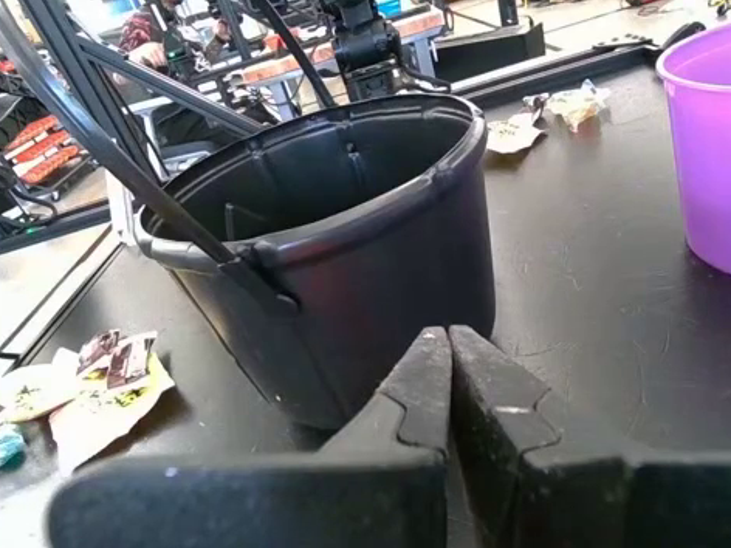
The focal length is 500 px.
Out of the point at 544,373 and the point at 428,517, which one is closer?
the point at 428,517

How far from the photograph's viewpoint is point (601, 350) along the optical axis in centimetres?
26.3

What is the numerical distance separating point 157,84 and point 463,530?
2.260ft

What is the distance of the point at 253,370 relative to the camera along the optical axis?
24.6 centimetres

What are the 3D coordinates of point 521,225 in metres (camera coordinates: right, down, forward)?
(0.122, -0.038, 0.388)

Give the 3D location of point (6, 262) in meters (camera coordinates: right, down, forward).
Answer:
(-0.491, -0.016, 0.717)

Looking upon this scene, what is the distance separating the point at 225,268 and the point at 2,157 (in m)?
0.798

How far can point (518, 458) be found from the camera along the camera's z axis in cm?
6.0

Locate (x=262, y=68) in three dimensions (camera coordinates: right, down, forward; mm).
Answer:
(-385, -773, 1910)

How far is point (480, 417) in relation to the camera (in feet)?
0.246

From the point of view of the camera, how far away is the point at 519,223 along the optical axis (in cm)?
39.1

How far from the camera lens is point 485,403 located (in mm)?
73

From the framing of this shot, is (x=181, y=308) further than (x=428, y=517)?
Yes

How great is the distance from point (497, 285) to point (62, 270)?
532 millimetres

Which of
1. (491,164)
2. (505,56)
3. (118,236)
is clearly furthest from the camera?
(505,56)

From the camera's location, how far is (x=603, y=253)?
33.0 cm

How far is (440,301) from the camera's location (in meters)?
0.211

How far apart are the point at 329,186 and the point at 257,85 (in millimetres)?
1835

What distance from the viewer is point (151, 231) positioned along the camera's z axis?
0.228 metres

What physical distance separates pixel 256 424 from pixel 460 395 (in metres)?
0.237

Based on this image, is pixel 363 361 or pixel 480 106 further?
pixel 480 106

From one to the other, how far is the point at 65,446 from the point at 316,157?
9.56 inches

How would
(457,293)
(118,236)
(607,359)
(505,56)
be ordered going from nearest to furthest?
(457,293) < (607,359) < (118,236) < (505,56)
